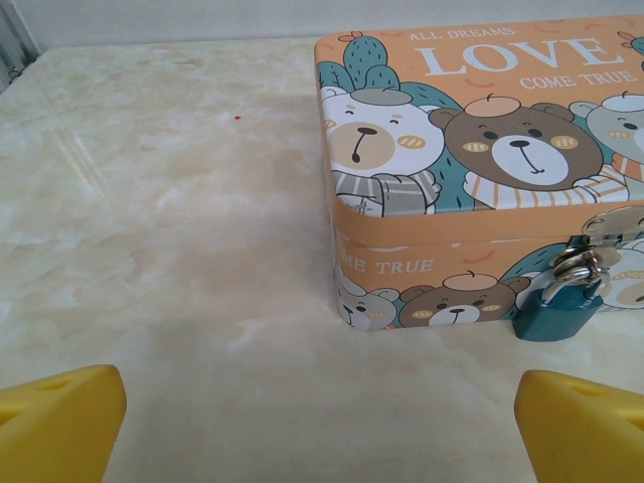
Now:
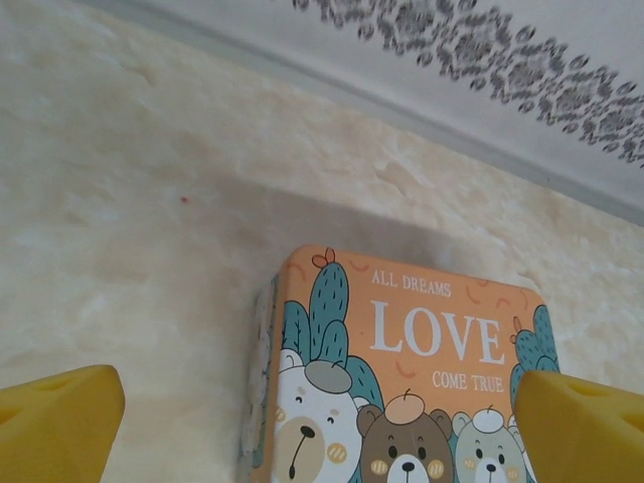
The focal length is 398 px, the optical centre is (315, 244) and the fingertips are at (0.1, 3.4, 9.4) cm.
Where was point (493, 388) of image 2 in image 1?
[619, 80]
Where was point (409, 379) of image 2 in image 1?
[487, 88]
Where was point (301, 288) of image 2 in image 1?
[331, 54]
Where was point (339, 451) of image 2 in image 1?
[414, 140]
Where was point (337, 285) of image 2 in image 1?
[371, 47]
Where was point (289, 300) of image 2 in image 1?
[320, 62]
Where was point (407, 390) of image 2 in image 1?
[488, 95]
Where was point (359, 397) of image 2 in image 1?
[426, 105]
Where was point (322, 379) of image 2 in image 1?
[374, 98]
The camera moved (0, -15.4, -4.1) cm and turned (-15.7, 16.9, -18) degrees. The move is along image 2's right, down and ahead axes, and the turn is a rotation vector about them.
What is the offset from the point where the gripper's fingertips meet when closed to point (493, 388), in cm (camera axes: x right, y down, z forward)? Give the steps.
Match in image 1: (619, 80)
Lens distortion: small
With the camera's turn undone = (619, 80) rotated by (15.7, -16.9, 18) degrees = (534, 65)
Parallax in y = 65 - 388 = -323 px
Pixels from centre = 65 - 244 = -179 px
Depth = (focal length * move down - pixels from centre * move ahead) / parallax = (398 * (-15.4) - (-179) * (-4.1)) / (-323) = (-6129.2 - 733.9) / (-323) = -6863.1 / (-323) = 21.2 cm
Right of the camera: about 9.6 cm
Down from the camera: about 7.8 cm
From the fingertips = (right, down, depth) - fingertips = (9.6, 7.8, 21.2) - (0.1, 3.4, 9.4) = (9.5, 4.4, 11.8) cm
Would closing now pinch that exact spot? no
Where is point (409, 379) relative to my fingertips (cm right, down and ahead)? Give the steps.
Match in image 1: (487, 88)
Lens distortion: small
With the camera's turn undone = (487, 88) rotated by (15.7, -16.9, 18) degrees = (432, 18)
Parallax in y = 18 - 379 = -361 px
Pixels from centre = 18 - 244 = -226 px
Depth = (focal length * move down - pixels from centre * move ahead) / parallax = (398 * (-15.4) - (-226) * (-4.1)) / (-361) = (-6129.2 - 926.6) / (-361) = -7055.8 / (-361) = 19.5 cm
Right of the camera = (x - centre x) * depth / focal length = (409 - 315) * 19.5 / 398 = 4.6 cm
Down from the camera = (y - centre y) * depth / focal length = (379 - 244) * 19.5 / 398 = 6.6 cm
From the fingertips = (right, down, depth) - fingertips = (4.6, 6.6, 19.5) - (0.1, 3.4, 9.4) = (4.5, 3.2, 10.1) cm
Would closing now pinch that exact spot? no
